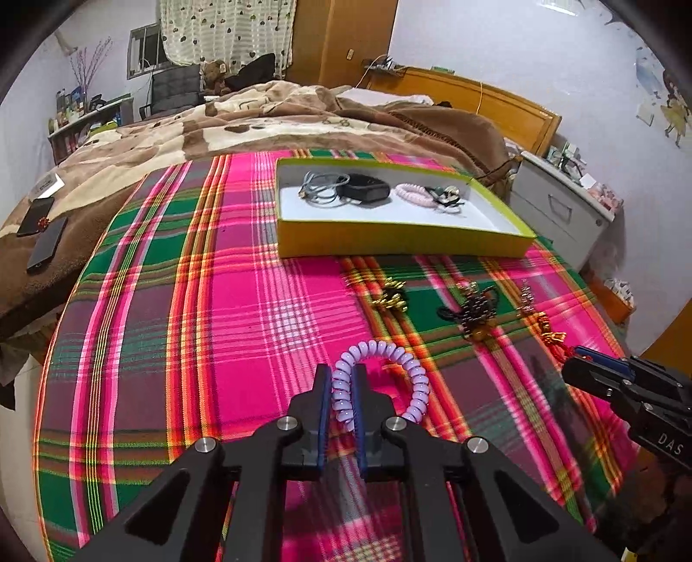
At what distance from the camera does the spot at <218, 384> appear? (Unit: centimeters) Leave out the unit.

12.8

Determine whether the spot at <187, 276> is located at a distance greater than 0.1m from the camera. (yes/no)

yes

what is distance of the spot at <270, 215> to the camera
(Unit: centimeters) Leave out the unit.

24.3

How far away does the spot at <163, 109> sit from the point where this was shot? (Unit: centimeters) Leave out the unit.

136.9

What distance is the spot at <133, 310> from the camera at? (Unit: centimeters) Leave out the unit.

14.6

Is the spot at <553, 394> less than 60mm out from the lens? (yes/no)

no

